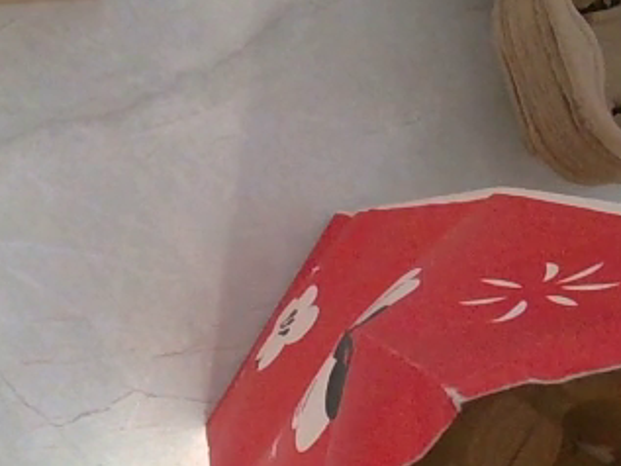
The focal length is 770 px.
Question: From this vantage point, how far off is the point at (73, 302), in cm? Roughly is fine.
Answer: The depth of the point at (73, 302) is 32 cm.

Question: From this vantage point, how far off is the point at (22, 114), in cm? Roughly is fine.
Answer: In this image, the depth of the point at (22, 114) is roughly 32 cm.

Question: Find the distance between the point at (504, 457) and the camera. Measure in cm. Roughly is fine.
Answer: In camera coordinates, the point at (504, 457) has a depth of 31 cm.

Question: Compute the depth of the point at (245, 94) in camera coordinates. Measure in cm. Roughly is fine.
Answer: The point at (245, 94) sits 34 cm from the camera.

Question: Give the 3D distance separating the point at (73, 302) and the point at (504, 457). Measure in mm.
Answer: The straight-line distance between the point at (73, 302) and the point at (504, 457) is 188 mm.

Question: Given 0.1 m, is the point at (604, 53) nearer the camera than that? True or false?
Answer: false

